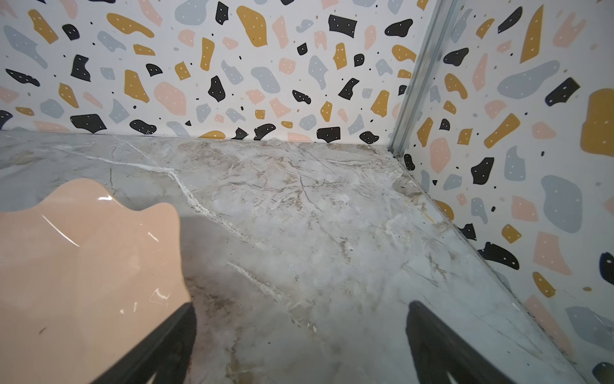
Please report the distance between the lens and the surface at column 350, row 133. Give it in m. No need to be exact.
0.51 metres
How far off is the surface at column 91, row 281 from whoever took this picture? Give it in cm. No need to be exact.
18 centimetres
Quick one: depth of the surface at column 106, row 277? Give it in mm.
185 millimetres
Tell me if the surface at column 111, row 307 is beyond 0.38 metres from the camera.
no
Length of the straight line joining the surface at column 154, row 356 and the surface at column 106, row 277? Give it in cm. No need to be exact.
17 centimetres
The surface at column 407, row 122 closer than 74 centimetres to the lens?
yes
